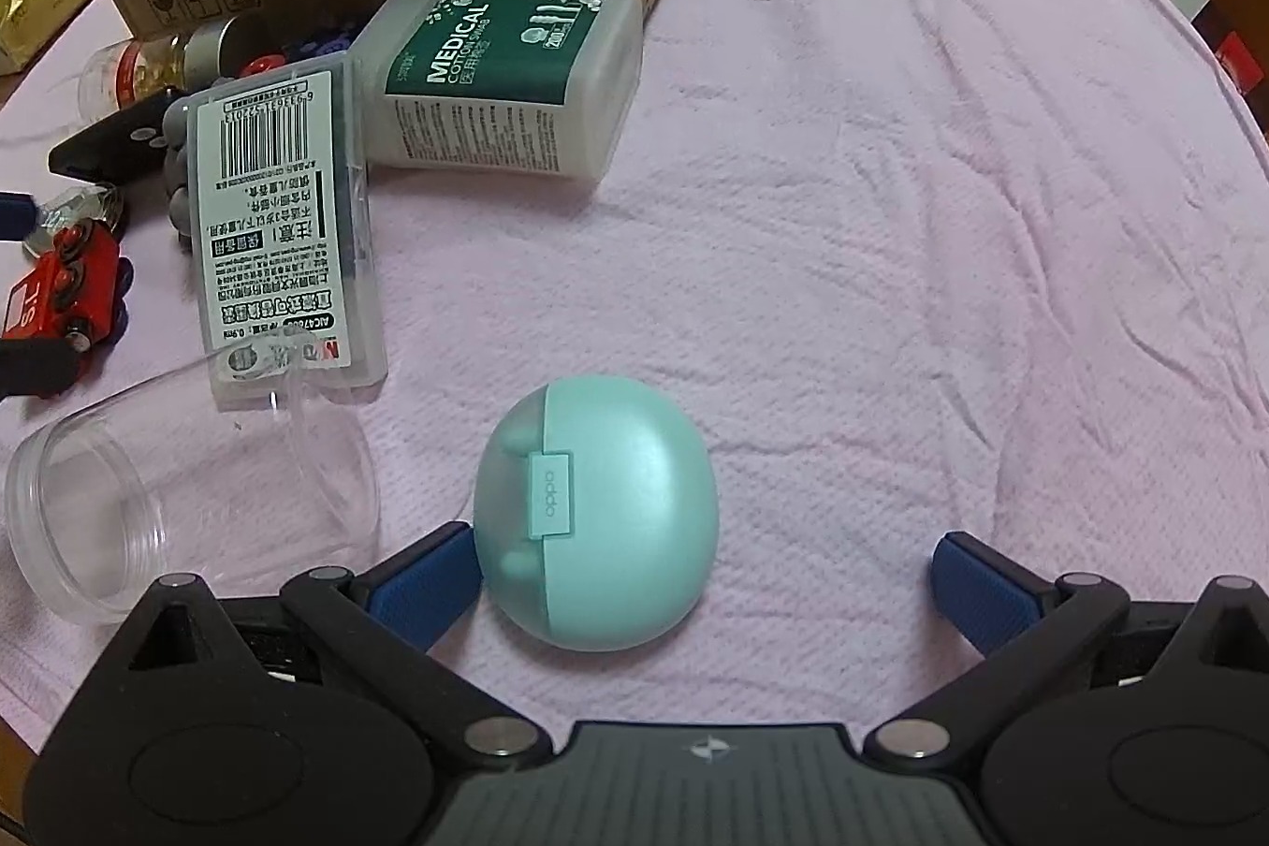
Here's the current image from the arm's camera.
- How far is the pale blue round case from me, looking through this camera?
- Maybe 12.9 centimetres.
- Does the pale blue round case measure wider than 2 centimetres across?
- Yep
